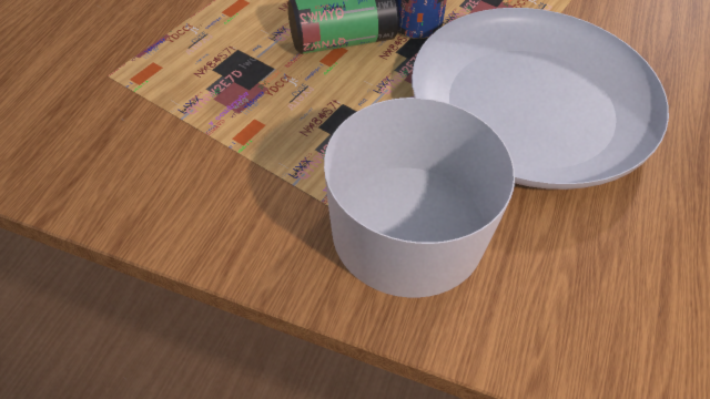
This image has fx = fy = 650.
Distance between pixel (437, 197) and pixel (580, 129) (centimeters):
19.6 centimeters
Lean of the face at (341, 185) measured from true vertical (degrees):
5°
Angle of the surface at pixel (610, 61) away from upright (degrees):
64°
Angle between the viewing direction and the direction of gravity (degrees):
37°
